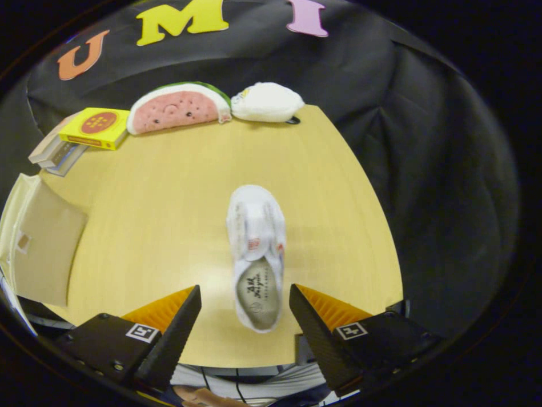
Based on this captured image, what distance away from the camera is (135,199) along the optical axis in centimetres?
30.4

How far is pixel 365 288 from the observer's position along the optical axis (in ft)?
0.855

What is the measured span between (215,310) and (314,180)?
1.092ft

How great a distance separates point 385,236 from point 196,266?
0.367 meters

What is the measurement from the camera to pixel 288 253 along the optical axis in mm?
285

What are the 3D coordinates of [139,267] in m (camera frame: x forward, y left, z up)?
(0.231, 0.217, -0.123)

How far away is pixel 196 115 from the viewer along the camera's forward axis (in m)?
0.415

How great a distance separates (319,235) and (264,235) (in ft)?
0.403

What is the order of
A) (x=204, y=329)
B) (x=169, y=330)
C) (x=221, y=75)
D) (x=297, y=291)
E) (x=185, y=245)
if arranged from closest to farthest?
(x=169, y=330) → (x=297, y=291) → (x=204, y=329) → (x=185, y=245) → (x=221, y=75)

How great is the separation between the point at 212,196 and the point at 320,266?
23.7 centimetres

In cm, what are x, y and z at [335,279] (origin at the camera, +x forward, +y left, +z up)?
(26.7, -11.0, -14.1)

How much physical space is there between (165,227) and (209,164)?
182 millimetres

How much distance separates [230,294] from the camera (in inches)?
9.30

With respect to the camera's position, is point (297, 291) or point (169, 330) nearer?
point (169, 330)

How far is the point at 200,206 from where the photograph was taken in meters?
0.317

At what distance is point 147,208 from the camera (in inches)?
11.72

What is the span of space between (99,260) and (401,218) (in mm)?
932

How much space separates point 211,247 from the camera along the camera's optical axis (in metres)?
0.277

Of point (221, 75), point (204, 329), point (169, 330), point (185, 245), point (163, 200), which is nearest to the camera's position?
point (169, 330)

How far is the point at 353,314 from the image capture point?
0.285 ft

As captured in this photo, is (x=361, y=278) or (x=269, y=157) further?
(x=269, y=157)

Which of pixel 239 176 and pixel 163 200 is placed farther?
pixel 239 176

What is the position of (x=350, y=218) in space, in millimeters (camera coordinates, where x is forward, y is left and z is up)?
(338, -157, -33)
